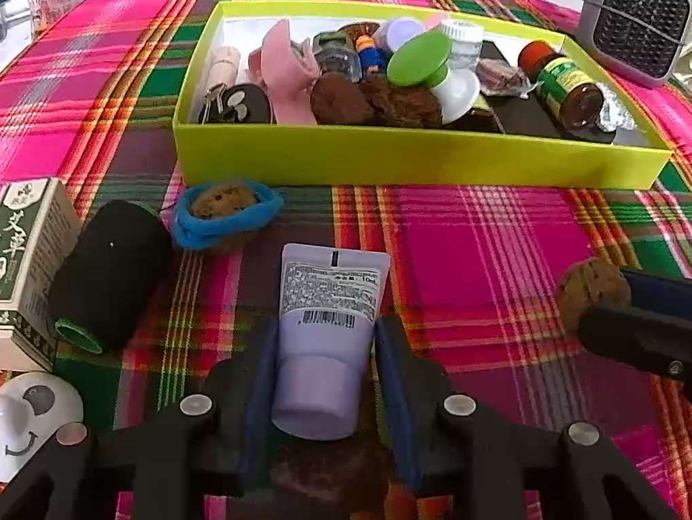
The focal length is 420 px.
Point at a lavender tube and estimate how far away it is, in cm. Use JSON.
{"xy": [327, 341], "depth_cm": 10.8}
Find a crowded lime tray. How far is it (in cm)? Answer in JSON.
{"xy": [421, 160], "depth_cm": 18.1}
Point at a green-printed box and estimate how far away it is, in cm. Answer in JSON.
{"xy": [16, 269], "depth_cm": 11.1}
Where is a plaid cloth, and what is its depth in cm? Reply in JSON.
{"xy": [502, 269], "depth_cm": 16.5}
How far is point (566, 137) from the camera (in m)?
0.203
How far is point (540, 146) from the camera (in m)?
0.177
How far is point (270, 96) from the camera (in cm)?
18.2
